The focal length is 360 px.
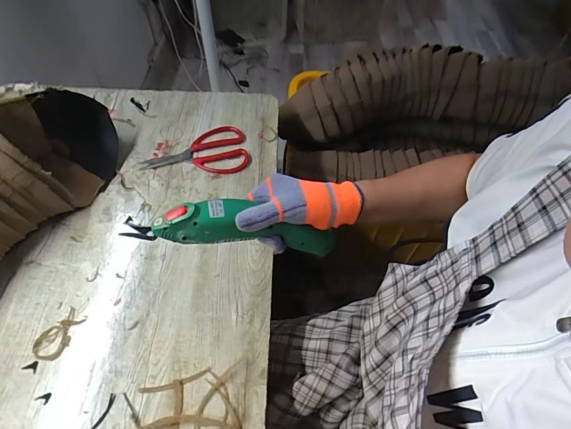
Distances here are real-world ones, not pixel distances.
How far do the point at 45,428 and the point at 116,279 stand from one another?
187mm

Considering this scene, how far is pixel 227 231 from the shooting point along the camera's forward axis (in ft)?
1.25

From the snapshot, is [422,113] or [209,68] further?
[209,68]

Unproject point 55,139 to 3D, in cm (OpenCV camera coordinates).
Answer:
(-37.0, -12.1, 57.3)

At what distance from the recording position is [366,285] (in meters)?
1.13

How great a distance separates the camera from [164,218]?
37.2 centimetres

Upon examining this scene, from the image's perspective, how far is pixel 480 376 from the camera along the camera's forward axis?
0.742 ft

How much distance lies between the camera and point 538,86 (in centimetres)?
86.8

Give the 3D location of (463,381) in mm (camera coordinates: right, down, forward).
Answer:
(117, 110, 235)

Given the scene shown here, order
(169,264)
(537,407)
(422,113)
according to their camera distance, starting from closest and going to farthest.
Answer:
(537,407), (169,264), (422,113)

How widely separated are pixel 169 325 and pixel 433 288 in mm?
340

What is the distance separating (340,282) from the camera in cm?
113.7

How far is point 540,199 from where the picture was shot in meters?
0.24

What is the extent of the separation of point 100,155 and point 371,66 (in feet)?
2.10

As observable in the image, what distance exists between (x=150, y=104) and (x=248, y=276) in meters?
0.45

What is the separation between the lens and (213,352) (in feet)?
1.50

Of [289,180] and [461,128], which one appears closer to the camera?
[289,180]

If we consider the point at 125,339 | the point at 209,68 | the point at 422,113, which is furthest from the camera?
the point at 209,68

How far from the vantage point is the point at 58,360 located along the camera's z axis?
0.45 metres

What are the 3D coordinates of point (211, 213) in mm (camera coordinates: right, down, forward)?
(-78, -1, 375)

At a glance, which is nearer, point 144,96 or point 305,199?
point 305,199

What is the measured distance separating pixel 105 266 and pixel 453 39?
2629 mm

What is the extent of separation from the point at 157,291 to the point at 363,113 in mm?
630
